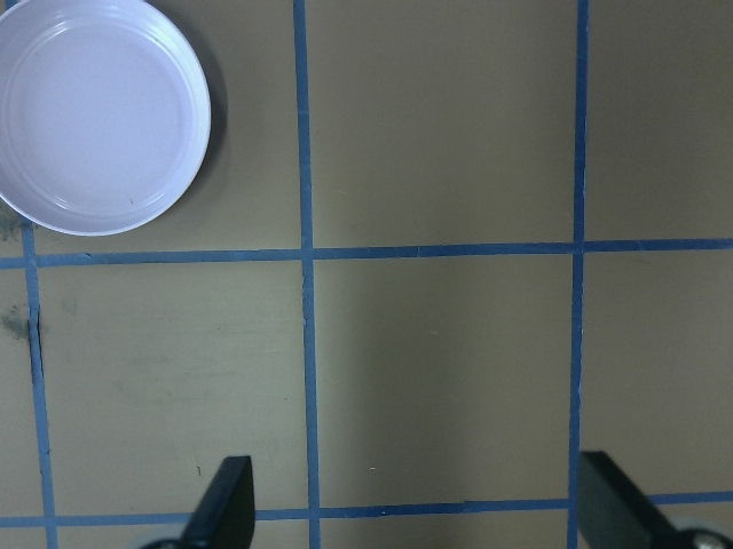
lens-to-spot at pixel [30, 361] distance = 18 in
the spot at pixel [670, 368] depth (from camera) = 19 in
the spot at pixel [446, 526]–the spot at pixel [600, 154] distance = 14 in
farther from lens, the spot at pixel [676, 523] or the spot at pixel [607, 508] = The spot at pixel [676, 523]
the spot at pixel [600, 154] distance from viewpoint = 18 in
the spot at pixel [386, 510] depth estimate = 19 in
